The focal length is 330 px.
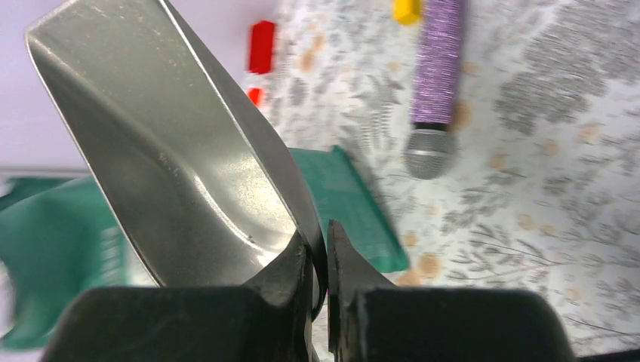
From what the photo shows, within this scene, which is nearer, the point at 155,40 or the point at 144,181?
the point at 155,40

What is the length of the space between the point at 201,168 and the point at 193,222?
0.025 meters

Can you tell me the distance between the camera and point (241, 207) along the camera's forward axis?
151 mm

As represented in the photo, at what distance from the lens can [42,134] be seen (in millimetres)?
781

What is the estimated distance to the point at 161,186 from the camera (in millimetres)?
140

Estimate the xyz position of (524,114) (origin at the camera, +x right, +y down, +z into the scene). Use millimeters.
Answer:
(187, -66, 301)

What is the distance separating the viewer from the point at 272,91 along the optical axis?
694 mm

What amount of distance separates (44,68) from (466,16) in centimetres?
37.2

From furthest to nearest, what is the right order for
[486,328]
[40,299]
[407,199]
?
[407,199] > [40,299] > [486,328]

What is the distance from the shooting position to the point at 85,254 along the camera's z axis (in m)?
0.255

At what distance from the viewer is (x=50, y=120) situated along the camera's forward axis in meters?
0.754

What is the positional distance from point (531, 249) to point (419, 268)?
130 mm

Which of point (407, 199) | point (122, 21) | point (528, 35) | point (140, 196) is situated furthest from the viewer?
point (407, 199)

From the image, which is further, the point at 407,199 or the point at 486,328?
the point at 407,199

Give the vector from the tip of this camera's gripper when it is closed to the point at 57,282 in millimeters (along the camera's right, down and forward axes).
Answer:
(-191, 52, 84)

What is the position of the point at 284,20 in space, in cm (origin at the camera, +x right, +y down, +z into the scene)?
(-7.9, -33.2, 65.7)

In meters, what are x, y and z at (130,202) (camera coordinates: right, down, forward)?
(-0.079, 0.007, 0.132)

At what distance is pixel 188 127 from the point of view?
0.430 feet

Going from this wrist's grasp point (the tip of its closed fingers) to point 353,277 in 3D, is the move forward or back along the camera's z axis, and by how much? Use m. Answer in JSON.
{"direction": "back", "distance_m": 0.069}

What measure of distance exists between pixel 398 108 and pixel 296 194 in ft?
1.102

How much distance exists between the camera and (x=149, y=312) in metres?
0.031

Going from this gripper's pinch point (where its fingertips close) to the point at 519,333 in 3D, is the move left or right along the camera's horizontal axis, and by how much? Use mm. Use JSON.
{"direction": "right", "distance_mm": 19}

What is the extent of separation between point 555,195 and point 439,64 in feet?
0.546

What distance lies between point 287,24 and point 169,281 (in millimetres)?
621

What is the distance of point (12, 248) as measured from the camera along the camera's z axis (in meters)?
0.219

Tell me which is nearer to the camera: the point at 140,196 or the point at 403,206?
the point at 140,196

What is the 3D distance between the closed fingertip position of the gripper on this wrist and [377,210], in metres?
0.291
